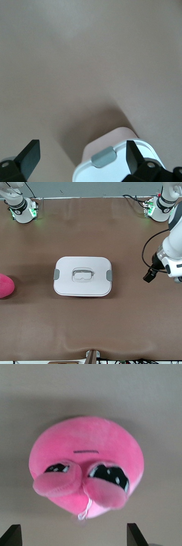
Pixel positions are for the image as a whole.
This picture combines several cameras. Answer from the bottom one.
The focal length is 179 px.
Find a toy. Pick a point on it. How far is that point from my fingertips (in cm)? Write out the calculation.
Where the fingertips would meet: pixel (74, 526), depth ≈ 16.4 cm
Toy: pixel (85, 466), depth ≈ 24.1 cm
Ahead = object depth − fingertip depth = 24.1 − 16.4 = 7.7 cm
Right of the fingertips ≈ 1.0 cm
Down from the fingertips ≈ -5.4 cm
Total distance = √(ahead² + right² + down²) = √(7.7² + 1.0² + (-5.4)²) = 9.5 cm
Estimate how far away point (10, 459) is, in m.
0.386
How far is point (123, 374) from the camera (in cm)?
31.6
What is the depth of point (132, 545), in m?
0.130
